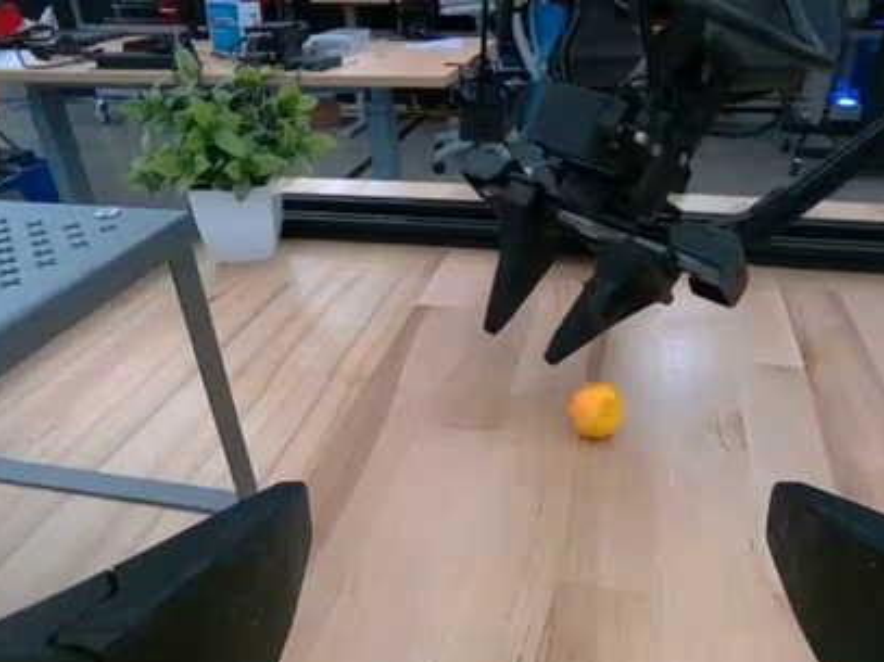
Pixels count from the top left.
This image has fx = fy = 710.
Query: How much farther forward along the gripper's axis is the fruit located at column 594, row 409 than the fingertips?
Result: Ignoring sideways offset, the fruit located at column 594, row 409 is ahead of the fingertips along the gripper's axis by 27.0 cm.
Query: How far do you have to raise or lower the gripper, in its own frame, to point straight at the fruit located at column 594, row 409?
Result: In the gripper frame, the vertical correction needed to align with the fruit located at column 594, row 409 is 8.4 cm down.
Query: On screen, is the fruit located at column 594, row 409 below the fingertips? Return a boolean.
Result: False.
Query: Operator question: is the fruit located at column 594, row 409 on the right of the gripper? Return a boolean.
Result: True
